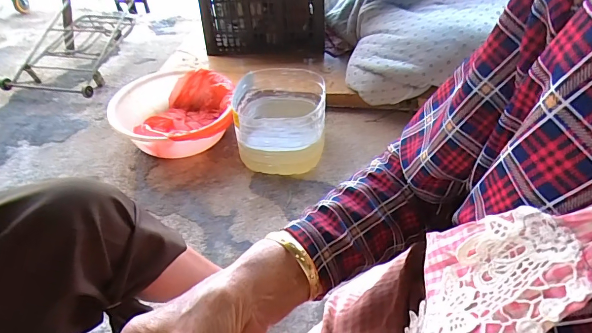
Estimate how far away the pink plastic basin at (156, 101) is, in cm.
116.9
